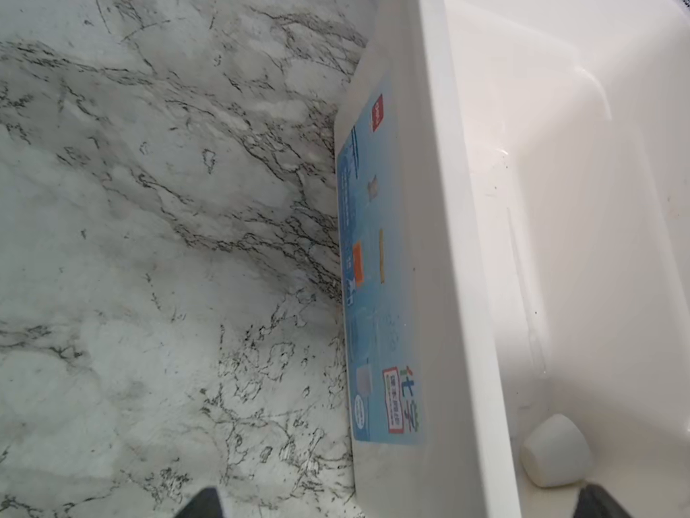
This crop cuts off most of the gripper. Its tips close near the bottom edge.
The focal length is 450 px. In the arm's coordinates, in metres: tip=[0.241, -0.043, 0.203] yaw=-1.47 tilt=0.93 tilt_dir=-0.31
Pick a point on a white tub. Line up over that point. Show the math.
White tub: pixel (565, 279)
Going straight down, the gripper lands at: (228, 467)
Error right in the image ≈ 0.250 m
Error up in the image ≈ 0.132 m
Image right, in the arm's axes = (cos(yaw), sin(yaw)) = (cos(-1.47), sin(-1.47)) = (0.101, -0.995)
Image up, in the arm's axes = (-sin(yaw), cos(yaw)) = (0.995, 0.101)
Move = error right × image right + error up × image up = 0.250 × (0.101, -0.995) + 0.132 × (0.995, 0.101) = (0.157, -0.235) m
Goal = tip + move = (0.241, -0.043) + (0.157, -0.235) = (0.398, -0.278) m
Length of the move = √(0.157² + (-0.235)²) = 0.283 m
Lined up before moving (within 0.02 m)? 0.283 ≥ 0.02, so no
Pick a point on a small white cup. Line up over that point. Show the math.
Small white cup: pixel (556, 456)
Going straight down, the gripper lands at: (228, 467)
Error right in the image ≈ 0.219 m
Error up in the image ≈ 0.003 m
Image right, in the arm's axes = (cos(yaw), sin(yaw)) = (cos(-1.47), sin(-1.47)) = (0.101, -0.995)
Image up, in the arm's axes = (-sin(yaw), cos(yaw)) = (0.995, 0.101)
Move = error right × image right + error up × image up = 0.219 × (0.101, -0.995) + 0.003 × (0.995, 0.101) = (0.025, -0.218) m
Goal = tip + move = (0.241, -0.043) + (0.025, -0.218) = (0.266, -0.261) m
Length of the move = √(0.025² + (-0.218)²) = 0.219 m
Lined up before moving (within 0.02 m)? 0.219 ≥ 0.02, so no
